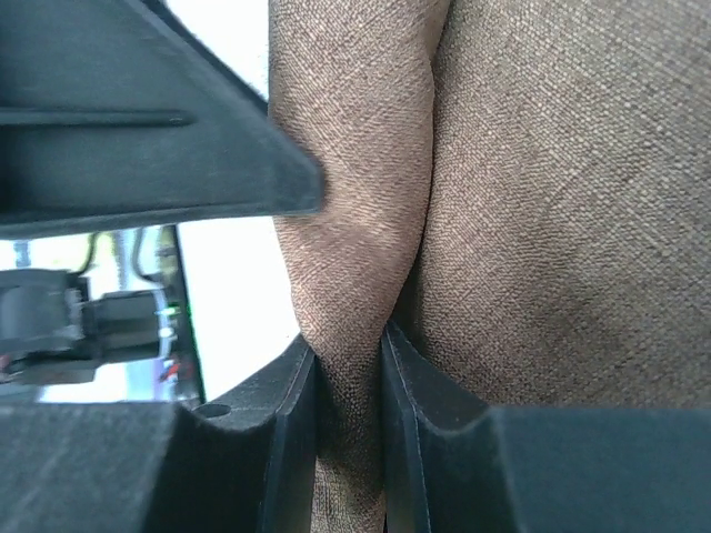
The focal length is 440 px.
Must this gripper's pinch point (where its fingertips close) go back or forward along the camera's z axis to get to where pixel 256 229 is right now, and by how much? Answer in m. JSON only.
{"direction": "forward", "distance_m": 0.100}

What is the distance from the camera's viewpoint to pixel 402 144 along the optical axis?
4.45 inches

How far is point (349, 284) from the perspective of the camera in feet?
0.372

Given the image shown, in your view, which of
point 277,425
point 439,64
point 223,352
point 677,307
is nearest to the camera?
point 277,425

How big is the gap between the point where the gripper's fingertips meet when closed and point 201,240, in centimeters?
22.7

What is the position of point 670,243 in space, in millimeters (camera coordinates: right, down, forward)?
(60, -5, 83)

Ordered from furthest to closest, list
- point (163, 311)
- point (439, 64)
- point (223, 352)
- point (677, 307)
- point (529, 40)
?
point (163, 311), point (223, 352), point (439, 64), point (529, 40), point (677, 307)

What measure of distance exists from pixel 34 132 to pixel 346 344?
0.085 m

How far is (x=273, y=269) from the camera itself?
231 millimetres

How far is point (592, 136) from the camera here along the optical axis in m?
0.093

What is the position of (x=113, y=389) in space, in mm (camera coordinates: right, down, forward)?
(-318, 155, 569)

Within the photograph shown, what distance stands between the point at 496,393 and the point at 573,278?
0.037 meters

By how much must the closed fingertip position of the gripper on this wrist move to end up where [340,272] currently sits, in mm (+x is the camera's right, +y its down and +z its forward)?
(-3, -19, -36)

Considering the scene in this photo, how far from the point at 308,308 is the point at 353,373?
21 mm

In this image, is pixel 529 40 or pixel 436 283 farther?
pixel 436 283

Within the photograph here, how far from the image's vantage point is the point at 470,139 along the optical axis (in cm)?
11.6

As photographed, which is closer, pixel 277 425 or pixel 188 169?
pixel 277 425

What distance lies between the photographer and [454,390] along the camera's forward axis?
0.086 meters

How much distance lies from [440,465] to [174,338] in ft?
1.206

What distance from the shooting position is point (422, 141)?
0.117m

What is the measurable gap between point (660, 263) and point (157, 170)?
10.9 centimetres

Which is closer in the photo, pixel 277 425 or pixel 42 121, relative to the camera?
pixel 277 425

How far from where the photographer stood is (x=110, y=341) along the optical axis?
348 millimetres

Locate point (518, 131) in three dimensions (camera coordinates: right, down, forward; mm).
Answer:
(39, -34, 105)

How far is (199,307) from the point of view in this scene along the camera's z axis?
34.9cm

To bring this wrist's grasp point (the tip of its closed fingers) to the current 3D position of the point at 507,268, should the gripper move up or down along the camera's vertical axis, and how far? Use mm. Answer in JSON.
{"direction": "up", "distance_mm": 20}

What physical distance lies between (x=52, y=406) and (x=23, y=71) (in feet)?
0.291
